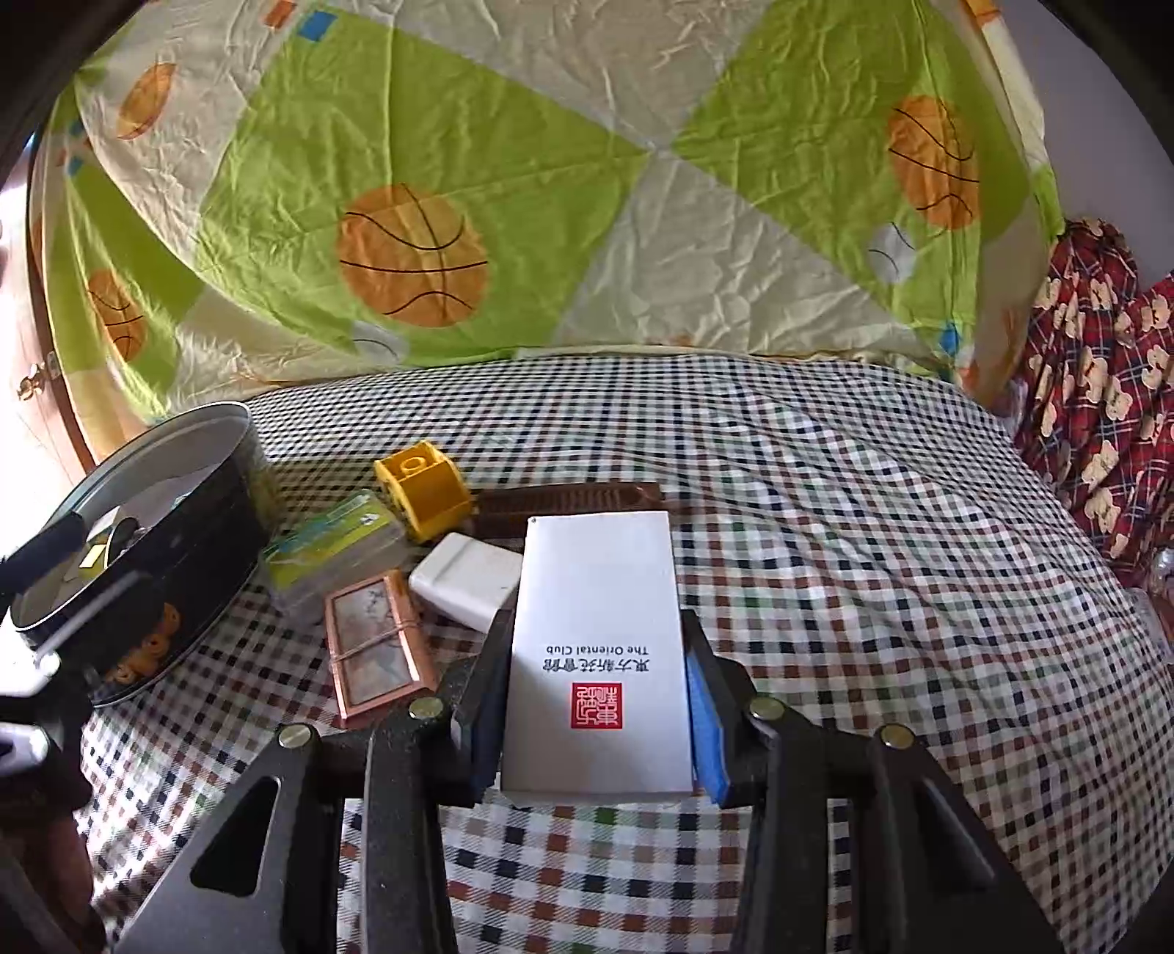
Operator: I want to know how far the white box is from the camera.
[A] 9.9 cm
[B] 21.7 cm
Robot: [A]
Operator: What would you say the width of the white box is?
[A] 3.9 cm
[B] 1.0 cm
[C] 1.9 cm
Robot: [A]
Operator: For the log: distance between the white box seen at (598, 646) and the checked cloth seen at (880, 588)?
[A] 10.0 cm
[B] 16.7 cm
Robot: [B]
